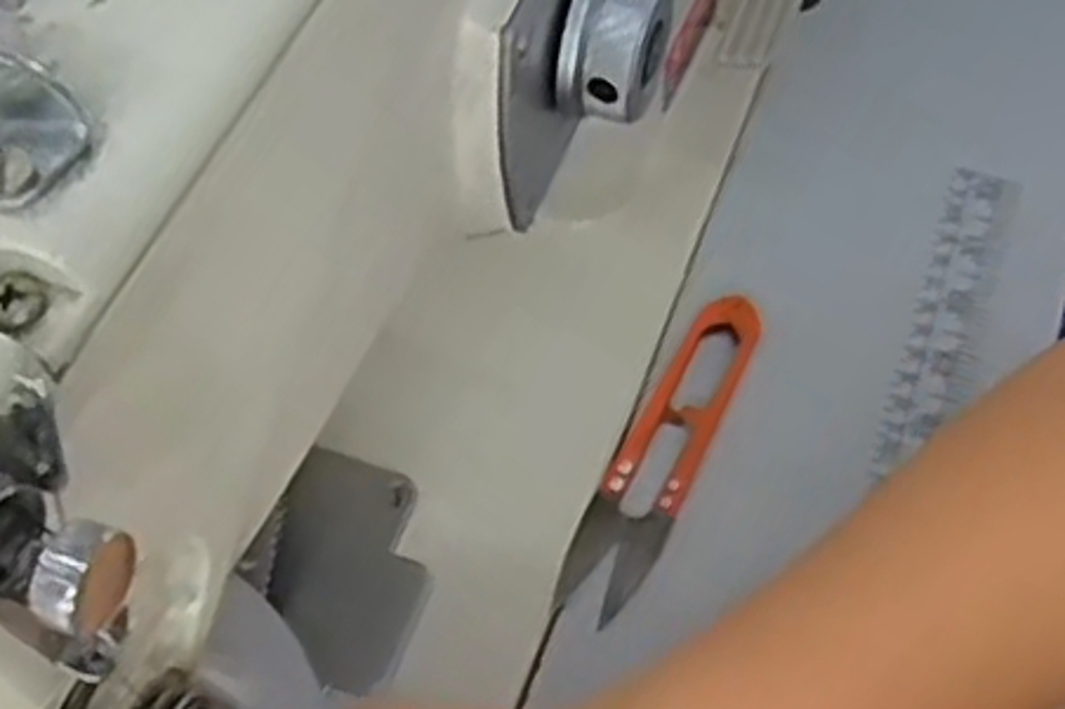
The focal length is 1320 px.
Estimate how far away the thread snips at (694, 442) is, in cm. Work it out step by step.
Endpoints: (753, 301), (597, 624)
Real size ~ 11.2 cm
Size in the image = sqrt((753 - 597)**2 + (624 - 301)**2) = 359 px
Distance = focal length * real size / size in the image = 1320 * 11.2 / 359 = 41.2 cm
